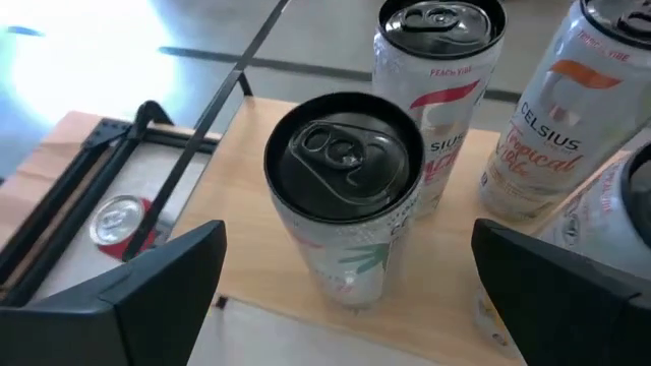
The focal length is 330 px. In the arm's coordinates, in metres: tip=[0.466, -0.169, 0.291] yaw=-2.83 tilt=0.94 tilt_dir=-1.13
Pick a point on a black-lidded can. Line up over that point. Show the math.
Black-lidded can: pixel (344, 198)
Spot straight below the gripper: (355, 239)
Offset right in the image ≈ -0.002 m
Offset up in the image ≈ 0.009 m
Image right, in the arm's axes = (cos(yaw), sin(yaw)) = (cos(-2.83), sin(-2.83)) = (-0.952, -0.307)
Image up, in the arm's axes = (-sin(yaw), cos(yaw)) = (0.307, -0.952)
Move = offset right × image right + offset up × image up = -0.002 × (-0.952, -0.307) + 0.009 × (0.307, -0.952) = (0.005, -0.008) m
New position = tip + move = (0.466, -0.169) + (0.005, -0.008) = (0.471, -0.177) m
Distance to move = √(0.005² + (-0.008)²) = 0.009 m
Lined up before the move (within 0.02 m)? 0.009 < 0.02, so yes
